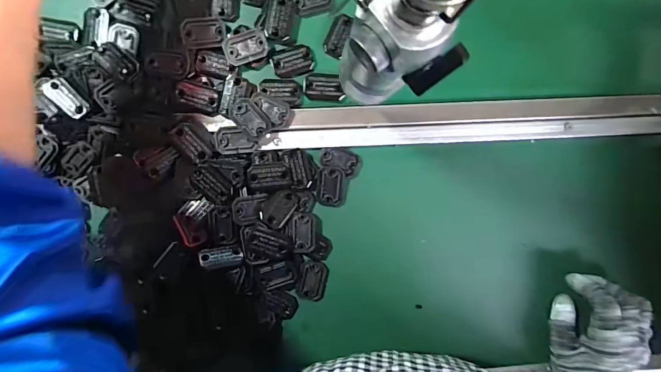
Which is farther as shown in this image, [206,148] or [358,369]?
[206,148]

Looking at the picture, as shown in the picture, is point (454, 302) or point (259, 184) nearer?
point (259, 184)

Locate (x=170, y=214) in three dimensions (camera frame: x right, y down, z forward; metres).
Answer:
(-0.157, 0.028, 0.358)

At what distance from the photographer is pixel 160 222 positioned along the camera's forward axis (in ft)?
1.18

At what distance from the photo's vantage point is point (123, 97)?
1.143 ft

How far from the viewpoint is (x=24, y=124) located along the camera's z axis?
240 mm

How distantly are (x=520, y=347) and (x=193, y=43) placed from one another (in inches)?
18.43

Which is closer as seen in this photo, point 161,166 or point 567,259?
point 161,166

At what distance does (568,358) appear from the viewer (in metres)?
0.38

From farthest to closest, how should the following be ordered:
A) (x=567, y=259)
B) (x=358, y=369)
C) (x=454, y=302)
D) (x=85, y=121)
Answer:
(x=454, y=302) → (x=567, y=259) → (x=85, y=121) → (x=358, y=369)

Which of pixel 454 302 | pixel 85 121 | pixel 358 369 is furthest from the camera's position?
pixel 454 302

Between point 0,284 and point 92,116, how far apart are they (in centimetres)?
21.6

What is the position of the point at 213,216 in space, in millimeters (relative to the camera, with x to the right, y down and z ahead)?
(-115, 30, 359)

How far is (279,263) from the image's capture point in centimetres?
37.4

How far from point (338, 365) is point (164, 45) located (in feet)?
1.10

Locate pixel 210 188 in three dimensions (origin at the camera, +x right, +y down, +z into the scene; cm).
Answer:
(-11.5, 0.2, 35.0)

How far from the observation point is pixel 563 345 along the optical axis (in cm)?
37.6

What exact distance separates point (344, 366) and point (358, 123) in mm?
225

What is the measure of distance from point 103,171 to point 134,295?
126 mm

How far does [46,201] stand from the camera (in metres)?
0.24

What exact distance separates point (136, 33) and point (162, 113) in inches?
3.17

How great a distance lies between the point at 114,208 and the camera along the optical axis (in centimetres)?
36.5

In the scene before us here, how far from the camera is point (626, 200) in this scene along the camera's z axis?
41.5cm
